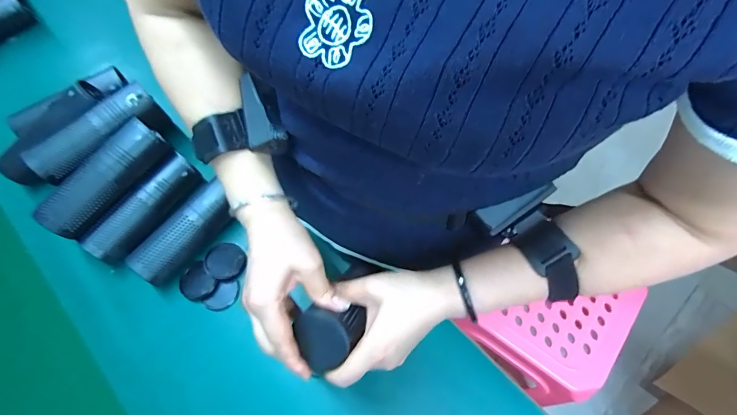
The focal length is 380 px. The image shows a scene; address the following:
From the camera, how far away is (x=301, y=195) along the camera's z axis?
37.4cm

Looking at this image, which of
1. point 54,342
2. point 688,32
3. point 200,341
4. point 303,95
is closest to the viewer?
point 688,32

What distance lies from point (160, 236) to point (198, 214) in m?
0.050

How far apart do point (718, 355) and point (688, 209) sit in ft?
2.852

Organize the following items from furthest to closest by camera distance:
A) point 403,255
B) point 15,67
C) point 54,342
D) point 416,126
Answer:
point 54,342, point 15,67, point 403,255, point 416,126

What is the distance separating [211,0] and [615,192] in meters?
0.311

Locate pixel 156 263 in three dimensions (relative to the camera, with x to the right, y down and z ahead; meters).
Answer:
(-0.259, 0.069, 0.466)

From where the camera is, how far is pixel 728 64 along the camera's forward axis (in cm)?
13.2

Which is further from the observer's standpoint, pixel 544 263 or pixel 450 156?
pixel 544 263

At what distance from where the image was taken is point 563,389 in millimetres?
720

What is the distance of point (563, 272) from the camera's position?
0.293 metres

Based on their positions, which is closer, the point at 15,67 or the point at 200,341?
the point at 200,341

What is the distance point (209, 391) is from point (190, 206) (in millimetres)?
233

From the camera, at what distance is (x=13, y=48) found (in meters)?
0.716

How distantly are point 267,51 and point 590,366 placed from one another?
30.38 inches

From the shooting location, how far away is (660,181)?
0.275m

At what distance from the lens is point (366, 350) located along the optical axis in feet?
1.043

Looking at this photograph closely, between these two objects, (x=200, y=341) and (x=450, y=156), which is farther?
(x=200, y=341)

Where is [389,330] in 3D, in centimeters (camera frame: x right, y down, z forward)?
(1.8, 10.2, 31.9)

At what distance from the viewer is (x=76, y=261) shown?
0.517 meters

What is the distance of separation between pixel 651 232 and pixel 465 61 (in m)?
0.211

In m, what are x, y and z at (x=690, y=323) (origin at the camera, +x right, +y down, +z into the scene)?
(0.940, 0.340, 1.115)

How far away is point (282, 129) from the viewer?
11.99 inches
